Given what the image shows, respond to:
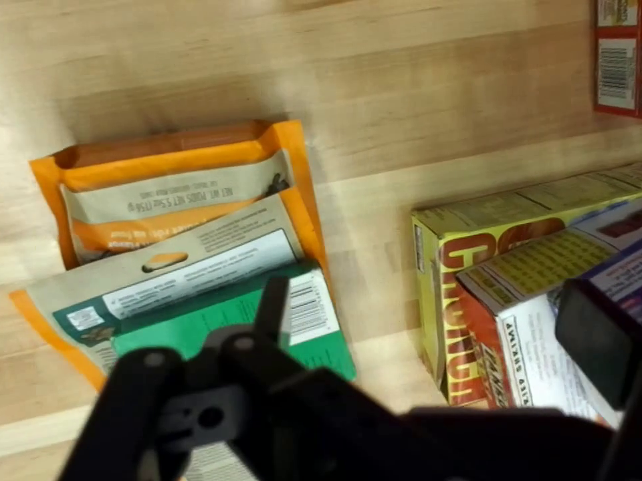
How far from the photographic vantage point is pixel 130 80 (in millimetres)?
297

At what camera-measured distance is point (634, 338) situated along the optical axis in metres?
0.122

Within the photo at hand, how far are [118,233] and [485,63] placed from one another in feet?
0.848

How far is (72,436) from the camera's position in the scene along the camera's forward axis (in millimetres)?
374

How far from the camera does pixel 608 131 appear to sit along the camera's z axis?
0.363 meters

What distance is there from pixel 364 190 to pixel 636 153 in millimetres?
219

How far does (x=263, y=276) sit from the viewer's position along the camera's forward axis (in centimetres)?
30.4

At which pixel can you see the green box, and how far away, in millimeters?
(188, 327), 293 millimeters

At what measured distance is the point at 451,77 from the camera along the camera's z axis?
0.329 metres

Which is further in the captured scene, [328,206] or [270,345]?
[328,206]

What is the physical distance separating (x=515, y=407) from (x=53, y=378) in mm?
350

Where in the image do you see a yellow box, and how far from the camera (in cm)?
(495,221), 32.0 cm

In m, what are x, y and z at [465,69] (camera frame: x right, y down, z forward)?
(0.098, -0.116, 0.329)

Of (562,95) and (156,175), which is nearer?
(156,175)

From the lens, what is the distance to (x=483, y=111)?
0.341 meters

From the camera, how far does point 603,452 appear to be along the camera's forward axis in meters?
0.082

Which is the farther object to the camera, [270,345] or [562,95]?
[562,95]

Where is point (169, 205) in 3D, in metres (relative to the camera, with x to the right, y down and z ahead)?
(-0.084, -0.020, 0.275)

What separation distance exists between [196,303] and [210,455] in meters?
0.119
